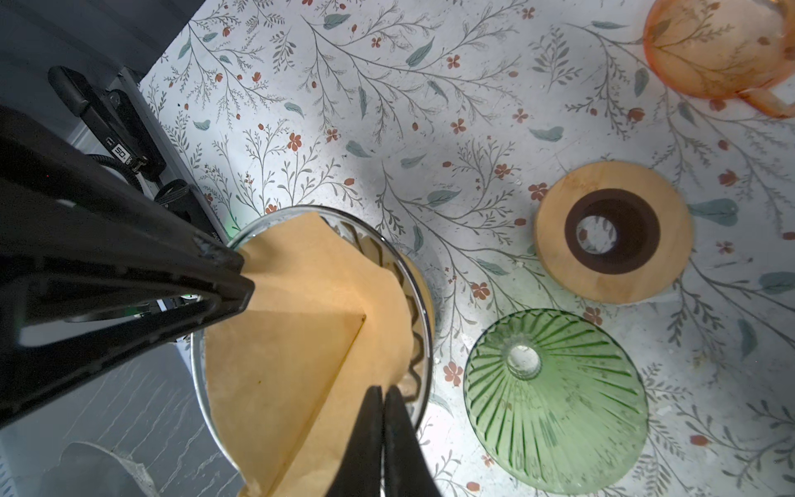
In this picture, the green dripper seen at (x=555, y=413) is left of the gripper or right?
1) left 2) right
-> 2) right
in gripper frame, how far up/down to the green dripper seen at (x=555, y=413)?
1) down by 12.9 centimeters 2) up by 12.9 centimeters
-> 1) down by 12.9 centimeters
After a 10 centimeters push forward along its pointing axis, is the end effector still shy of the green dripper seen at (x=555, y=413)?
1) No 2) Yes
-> 1) No
